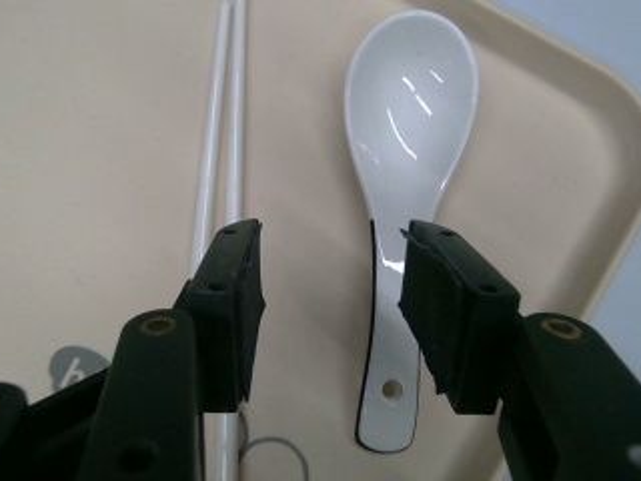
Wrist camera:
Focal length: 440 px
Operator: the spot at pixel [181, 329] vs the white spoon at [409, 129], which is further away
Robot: The white spoon at [409, 129] is the more distant one.
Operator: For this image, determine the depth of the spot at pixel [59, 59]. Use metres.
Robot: Approximately 0.154 m.
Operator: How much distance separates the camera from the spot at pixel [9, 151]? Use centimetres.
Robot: 14.7 cm from the camera.
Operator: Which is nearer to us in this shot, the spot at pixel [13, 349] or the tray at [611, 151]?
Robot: That would be the spot at pixel [13, 349].
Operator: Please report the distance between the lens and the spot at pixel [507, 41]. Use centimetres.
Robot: Looks like 15.8 cm.
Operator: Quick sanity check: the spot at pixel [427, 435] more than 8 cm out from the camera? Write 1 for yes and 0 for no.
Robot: 1
